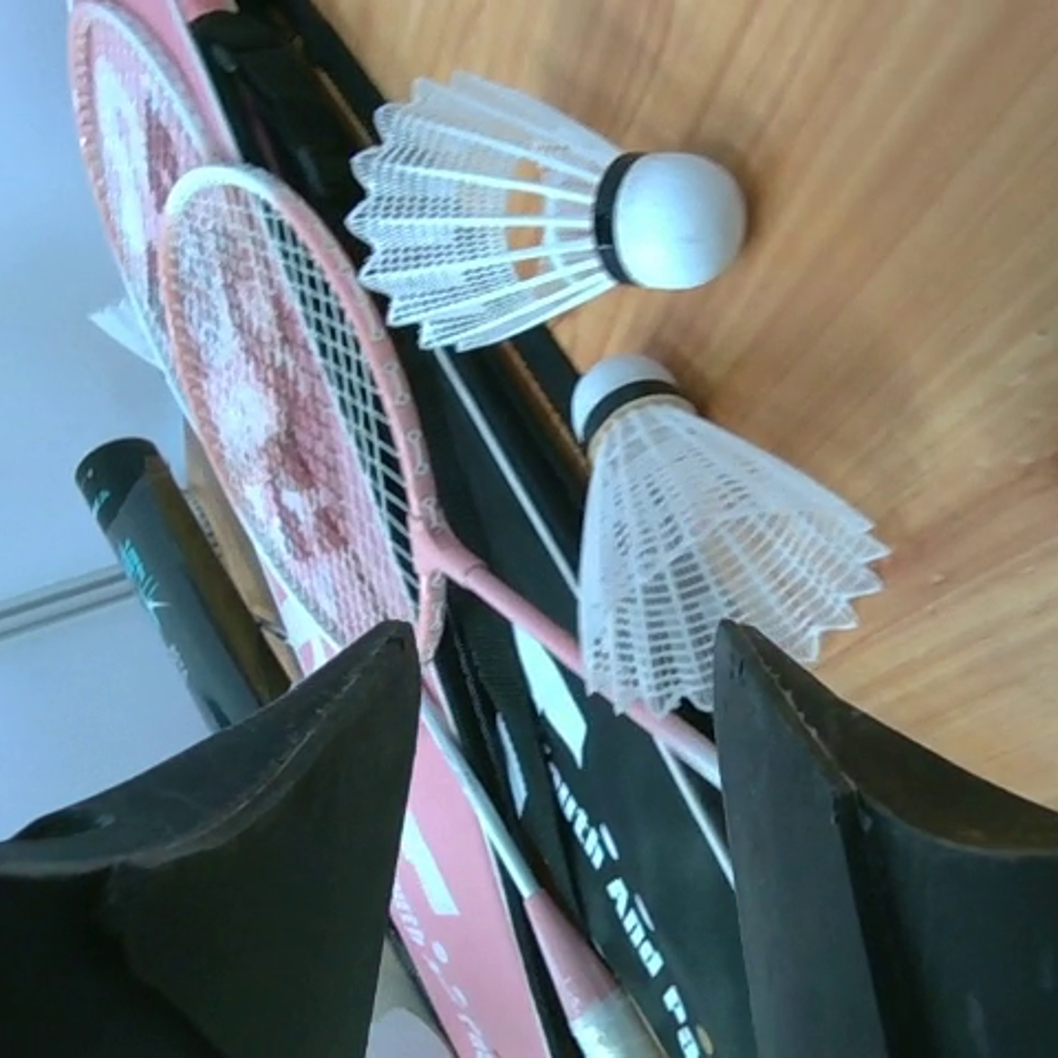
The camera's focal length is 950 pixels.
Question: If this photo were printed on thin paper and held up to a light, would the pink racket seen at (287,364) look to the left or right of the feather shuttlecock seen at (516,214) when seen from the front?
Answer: left

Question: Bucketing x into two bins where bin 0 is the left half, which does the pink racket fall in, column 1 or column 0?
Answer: column 0

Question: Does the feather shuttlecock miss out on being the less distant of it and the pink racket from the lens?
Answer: no

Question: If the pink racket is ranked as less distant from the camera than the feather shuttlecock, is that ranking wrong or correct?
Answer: wrong

